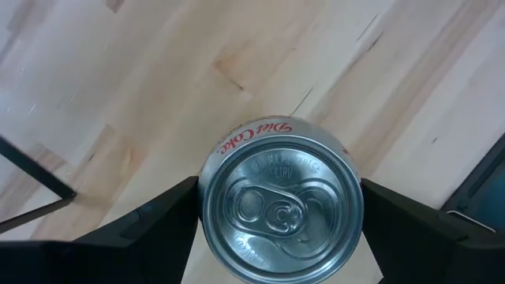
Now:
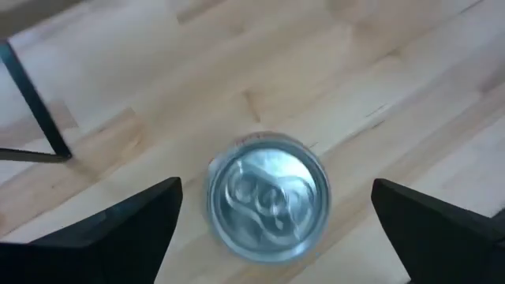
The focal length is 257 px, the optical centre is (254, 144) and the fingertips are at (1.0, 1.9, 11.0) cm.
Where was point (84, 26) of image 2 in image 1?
[20, 57]
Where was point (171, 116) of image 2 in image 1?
[151, 118]
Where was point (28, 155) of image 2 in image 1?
[34, 213]
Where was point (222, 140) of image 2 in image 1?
[213, 125]
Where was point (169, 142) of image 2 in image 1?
[160, 146]
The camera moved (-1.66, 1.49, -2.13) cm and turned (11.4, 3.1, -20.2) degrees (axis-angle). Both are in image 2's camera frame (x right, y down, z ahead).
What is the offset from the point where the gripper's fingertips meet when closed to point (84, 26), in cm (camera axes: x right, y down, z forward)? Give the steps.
Match in image 1: (20, 57)
Lens distortion: small
Without the rotation = (20, 57) rotated by (-11.4, -3.1, 20.2) degrees = (48, 33)
Parallax in x = 48 − 84 = -36 px
Pixels from centre = 48 − 254 = -206 px
Depth = (focal length × move right − pixels from centre × move ahead) / parallax = (257 × (-1.66) − (-206) × (-2.13)) / (-36) = (-426.62 − 438.78) / (-36) = -865.4 / (-36) = 24.0 cm
Right of the camera ≈ -16.2 cm
Down from the camera ≈ -11.3 cm
Offset = (right, down, depth) − fingertips = (-16.2, -11.3, 24.0) − (1.0, 1.9, 11.0) = (-17.2, -13.2, 13.0) cm
Would the fingertips close on that exact spot? no
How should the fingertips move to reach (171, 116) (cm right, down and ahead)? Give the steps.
Match in image 1: (151, 118)
Lens distortion: small
Without the rotation = (151, 118) rotated by (-11.4, -3.1, 20.2) degrees = (143, 131)
Parallax in x = 143 − 171 = -28 px
Pixels from centre = 143 − 254 = -111 px
Depth = (focal length × move right − pixels from centre × move ahead) / parallax = (257 × (-1.66) − (-111) × (-2.13)) / (-28) = (-426.62 − 236.43) / (-28) = -663.05 / (-28) = 23.7 cm
Right of the camera = (x − centre x) × depth / focal length = (171 − 254) × 23.7 / 257 = -7.7 cm
Down from the camera = (y − centre y) × depth / focal length = (116 − 144) × 23.7 / 257 = -2.6 cm
Offset = (right, down, depth) − fingertips = (-7.7, -2.6, 23.7) − (1.0, 1.9, 11.0) = (-8.7, -4.5, 12.7) cm
Would the fingertips close on that exact spot? no
